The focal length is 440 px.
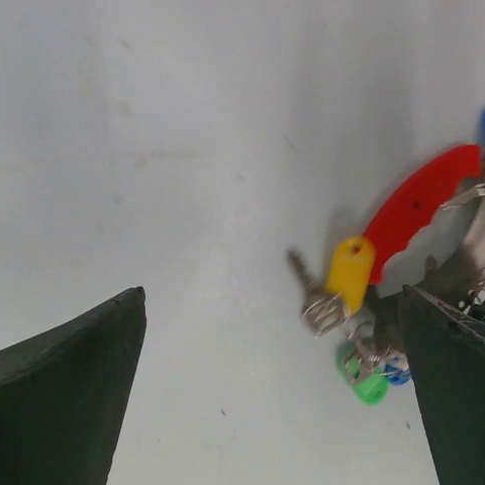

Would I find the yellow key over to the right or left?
right

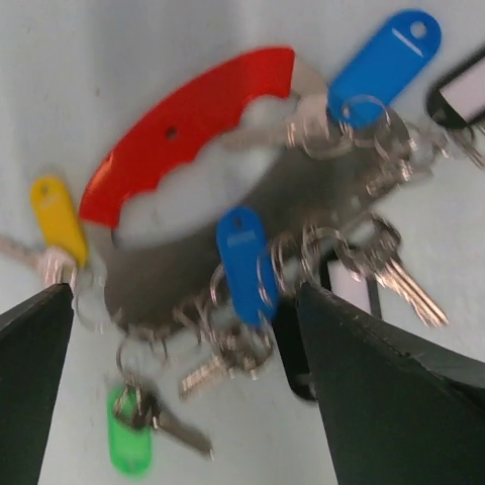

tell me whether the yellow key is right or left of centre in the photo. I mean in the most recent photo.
left

